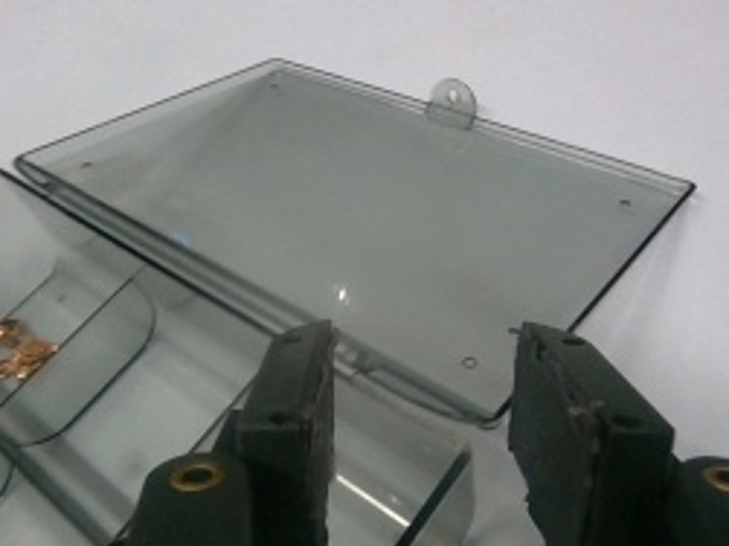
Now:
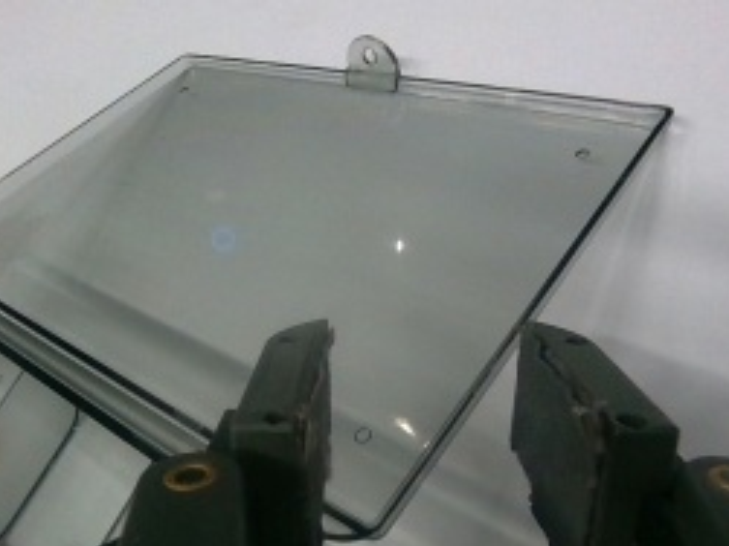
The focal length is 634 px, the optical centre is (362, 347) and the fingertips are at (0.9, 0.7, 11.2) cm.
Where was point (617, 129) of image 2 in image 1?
[652, 192]
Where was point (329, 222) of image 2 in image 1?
[401, 218]
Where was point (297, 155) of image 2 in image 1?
[376, 160]
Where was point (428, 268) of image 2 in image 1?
[488, 268]
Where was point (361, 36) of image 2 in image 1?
[449, 78]
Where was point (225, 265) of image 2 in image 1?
[300, 235]
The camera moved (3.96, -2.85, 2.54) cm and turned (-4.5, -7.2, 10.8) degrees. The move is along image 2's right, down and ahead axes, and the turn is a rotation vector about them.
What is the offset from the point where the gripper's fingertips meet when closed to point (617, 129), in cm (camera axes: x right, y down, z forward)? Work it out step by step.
Same point in image 1: (652, 192)
Lens distortion: small
With the camera's turn undone = (652, 192) rotated by (4.5, 7.2, -10.8) degrees = (720, 61)
Disparity in x = 720 − 617 = 103 px
Pixels from centre = 720 − 362 = 358 px
Depth = (focal length × move right − pixels from centre × move ahead) ÷ disparity = (634 × 3.96 − 358 × 2.54) ÷ 103 = (2510.64 − 909.32) ÷ 103 = 1601.32 ÷ 103 = 15.5 cm
Right of the camera = (x − centre x) × depth ÷ focal length = (617 − 362) × 15.5 ÷ 634 = 6.2 cm
Down from the camera = (y − centre y) × depth ÷ focal length = (129 − 347) × 15.5 ÷ 634 = -5.3 cm
From the fingertips = (right, down, depth) − fingertips = (6.2, -5.3, 15.5) − (0.9, 0.7, 11.2) = (5.3, -6.0, 4.3) cm
Between the fingers? no
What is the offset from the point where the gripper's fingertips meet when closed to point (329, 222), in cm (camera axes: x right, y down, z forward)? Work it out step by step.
Same point in image 1: (401, 218)
Lens distortion: small
With the camera's turn undone = (401, 218) rotated by (4.5, 7.2, -10.8) degrees = (452, 150)
Disparity in x = 452 − 329 = 123 px
Pixels from centre = 452 − 362 = 90 px
Depth = (focal length × move right − pixels from centre × move ahead) ÷ disparity = (634 × 3.96 − 90 × 2.54) ÷ 123 = (2510.64 − 228.6) ÷ 123 = 2282.04 ÷ 123 = 18.6 cm
Right of the camera = (x − centre x) × depth ÷ focal length = (329 − 362) × 18.6 ÷ 634 = -1.0 cm
Down from the camera = (y − centre y) × depth ÷ focal length = (222 − 347) × 18.6 ÷ 634 = -3.7 cm
From the fingertips = (right, down, depth) − fingertips = (-1.0, -3.7, 18.6) − (0.9, 0.7, 11.2) = (-1.9, -4.4, 7.4) cm
Between the fingers? no
